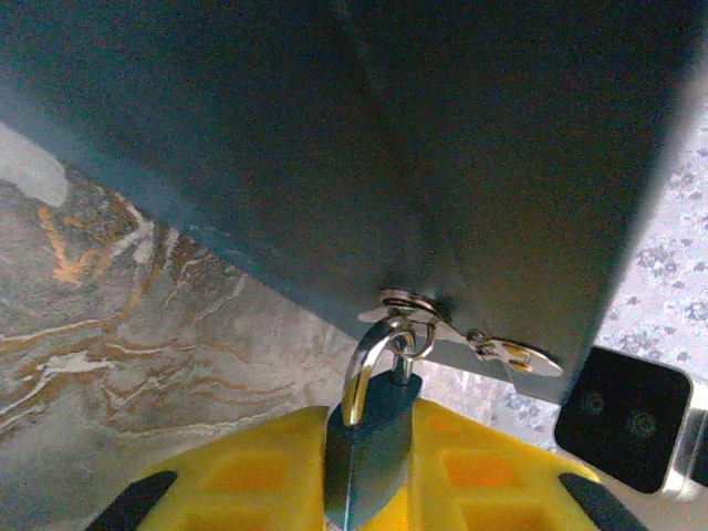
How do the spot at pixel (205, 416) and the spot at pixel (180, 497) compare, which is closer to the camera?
The spot at pixel (180, 497).
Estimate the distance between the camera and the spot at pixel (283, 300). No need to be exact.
Approximately 13 cm.
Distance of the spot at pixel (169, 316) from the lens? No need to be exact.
Approximately 9 cm.
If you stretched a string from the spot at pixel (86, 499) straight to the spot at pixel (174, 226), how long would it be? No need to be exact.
Approximately 5 cm.
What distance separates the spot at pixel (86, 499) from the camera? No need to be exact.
Approximately 8 cm.
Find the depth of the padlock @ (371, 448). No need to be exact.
Approximately 8 cm.
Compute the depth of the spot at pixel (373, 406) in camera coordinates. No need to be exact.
Approximately 8 cm.
